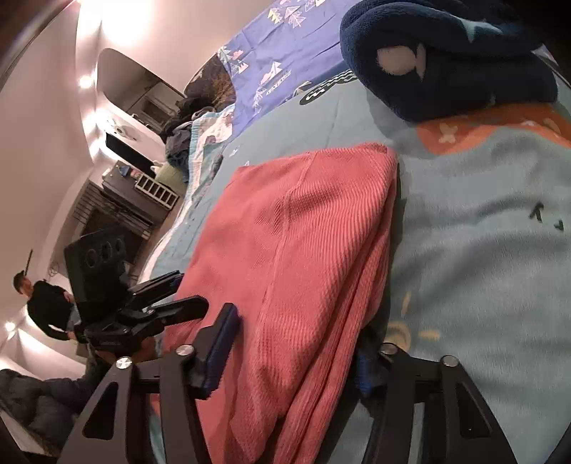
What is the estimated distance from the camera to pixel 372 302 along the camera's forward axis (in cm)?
8.6

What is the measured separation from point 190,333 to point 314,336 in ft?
0.41

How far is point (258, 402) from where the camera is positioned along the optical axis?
2.88 inches

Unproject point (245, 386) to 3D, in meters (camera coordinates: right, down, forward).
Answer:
(-0.018, 0.059, 0.081)

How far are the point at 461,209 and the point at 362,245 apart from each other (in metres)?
0.05

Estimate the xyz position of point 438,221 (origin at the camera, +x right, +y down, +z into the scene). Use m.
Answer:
(0.070, -0.014, 0.085)

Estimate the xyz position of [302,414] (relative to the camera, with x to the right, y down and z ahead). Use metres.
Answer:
(0.006, 0.064, 0.069)

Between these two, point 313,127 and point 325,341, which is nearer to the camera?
point 325,341

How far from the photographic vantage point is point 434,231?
0.09 m

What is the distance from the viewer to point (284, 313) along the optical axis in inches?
3.58

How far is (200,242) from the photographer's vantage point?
204mm

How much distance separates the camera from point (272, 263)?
4.56 inches

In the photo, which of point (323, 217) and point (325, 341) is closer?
point (325, 341)

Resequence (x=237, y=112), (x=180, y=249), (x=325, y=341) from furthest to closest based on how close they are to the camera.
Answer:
1. (x=237, y=112)
2. (x=180, y=249)
3. (x=325, y=341)

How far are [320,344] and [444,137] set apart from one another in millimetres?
137

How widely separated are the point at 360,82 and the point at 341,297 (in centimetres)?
28.1

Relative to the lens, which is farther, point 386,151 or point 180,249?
point 180,249

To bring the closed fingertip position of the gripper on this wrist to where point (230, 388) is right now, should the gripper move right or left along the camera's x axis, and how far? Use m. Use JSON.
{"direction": "left", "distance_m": 0.030}

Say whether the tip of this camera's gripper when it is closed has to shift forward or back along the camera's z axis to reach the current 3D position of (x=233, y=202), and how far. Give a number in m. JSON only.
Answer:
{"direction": "forward", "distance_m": 0.059}

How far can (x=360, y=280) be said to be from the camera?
8.7 centimetres

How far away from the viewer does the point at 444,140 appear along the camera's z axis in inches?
3.79

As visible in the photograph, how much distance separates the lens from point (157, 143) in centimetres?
236.0

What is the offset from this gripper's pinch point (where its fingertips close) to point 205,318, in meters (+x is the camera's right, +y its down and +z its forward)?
(-0.063, 0.014, 0.022)

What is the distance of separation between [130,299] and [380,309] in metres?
0.23

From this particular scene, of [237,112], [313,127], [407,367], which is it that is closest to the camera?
[407,367]

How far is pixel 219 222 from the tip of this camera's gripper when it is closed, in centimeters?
10.4

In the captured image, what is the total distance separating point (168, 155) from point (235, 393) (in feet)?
4.53
